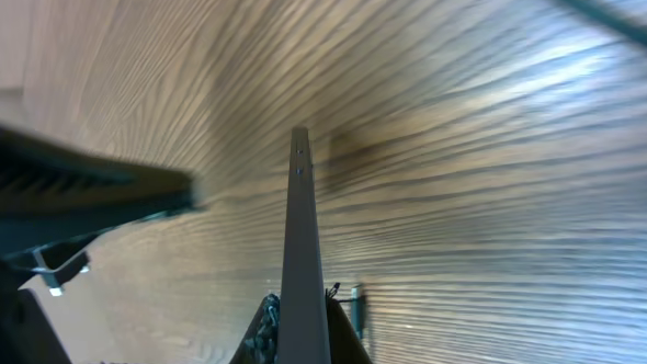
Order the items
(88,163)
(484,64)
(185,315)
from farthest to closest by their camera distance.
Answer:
1. (185,315)
2. (484,64)
3. (88,163)

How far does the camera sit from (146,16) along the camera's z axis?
1.011 ft

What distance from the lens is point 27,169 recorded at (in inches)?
3.88

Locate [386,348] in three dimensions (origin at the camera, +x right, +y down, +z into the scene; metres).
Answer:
(0.040, 0.106, 0.227)

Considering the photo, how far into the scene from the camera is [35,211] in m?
0.076

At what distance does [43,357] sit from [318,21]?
0.201 metres

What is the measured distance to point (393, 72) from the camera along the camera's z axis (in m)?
0.174

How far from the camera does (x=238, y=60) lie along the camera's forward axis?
24.5 centimetres

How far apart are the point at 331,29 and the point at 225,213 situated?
18.6 cm

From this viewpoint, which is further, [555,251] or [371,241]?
[371,241]

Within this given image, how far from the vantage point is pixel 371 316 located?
0.747ft

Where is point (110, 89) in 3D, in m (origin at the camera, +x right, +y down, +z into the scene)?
(-0.248, -0.108, 0.404)

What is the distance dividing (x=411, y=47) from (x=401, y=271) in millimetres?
119

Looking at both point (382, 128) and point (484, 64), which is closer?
point (484, 64)

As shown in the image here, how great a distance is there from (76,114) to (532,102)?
0.586m

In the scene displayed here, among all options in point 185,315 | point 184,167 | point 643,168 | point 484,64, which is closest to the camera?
point 643,168

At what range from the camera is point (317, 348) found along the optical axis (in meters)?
0.066

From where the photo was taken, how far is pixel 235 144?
0.895ft

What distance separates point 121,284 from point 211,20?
533mm

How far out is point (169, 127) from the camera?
1.097ft

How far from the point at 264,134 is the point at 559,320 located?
0.637 ft

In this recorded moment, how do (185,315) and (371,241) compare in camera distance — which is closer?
(371,241)

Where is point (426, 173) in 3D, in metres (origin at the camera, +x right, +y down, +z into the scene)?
(0.050, -0.004, 0.177)
